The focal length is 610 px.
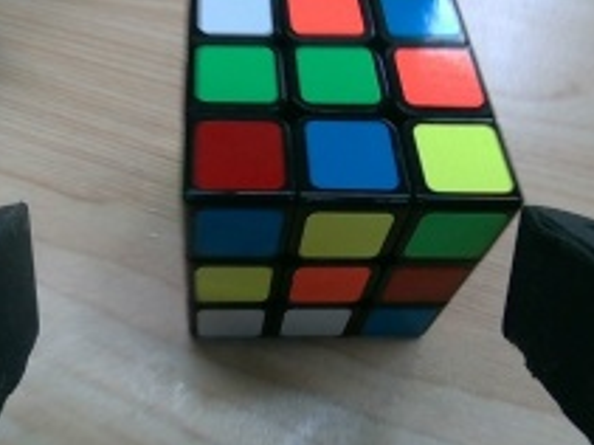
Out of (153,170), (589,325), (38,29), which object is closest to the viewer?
(589,325)

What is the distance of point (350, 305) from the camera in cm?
13.1

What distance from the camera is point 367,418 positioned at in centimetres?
13.7

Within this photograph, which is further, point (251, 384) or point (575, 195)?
point (575, 195)

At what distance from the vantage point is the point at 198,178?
0.280 ft

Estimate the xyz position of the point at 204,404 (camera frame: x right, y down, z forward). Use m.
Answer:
(-0.021, 0.040, 0.134)

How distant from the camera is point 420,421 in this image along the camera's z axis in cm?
13.9

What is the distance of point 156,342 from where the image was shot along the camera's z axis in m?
0.140

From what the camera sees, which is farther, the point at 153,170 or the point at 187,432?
the point at 153,170

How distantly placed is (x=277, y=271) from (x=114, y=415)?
5.0cm

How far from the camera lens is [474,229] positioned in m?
0.092

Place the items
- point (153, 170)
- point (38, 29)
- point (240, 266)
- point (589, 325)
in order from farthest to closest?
point (38, 29) → point (153, 170) → point (240, 266) → point (589, 325)

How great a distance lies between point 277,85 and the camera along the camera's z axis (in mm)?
92

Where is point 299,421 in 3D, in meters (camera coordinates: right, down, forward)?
(0.000, 0.043, 0.135)

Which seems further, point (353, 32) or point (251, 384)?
point (251, 384)

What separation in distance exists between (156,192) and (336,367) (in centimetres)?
6.5

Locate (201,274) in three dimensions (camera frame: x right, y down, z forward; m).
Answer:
(-0.018, 0.010, 0.115)

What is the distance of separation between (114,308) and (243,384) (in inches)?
1.40

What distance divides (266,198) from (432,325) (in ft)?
0.252

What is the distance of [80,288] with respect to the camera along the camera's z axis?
5.67 inches

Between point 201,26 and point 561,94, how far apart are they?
145 millimetres

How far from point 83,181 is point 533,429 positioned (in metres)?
0.124

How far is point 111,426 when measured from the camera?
128mm
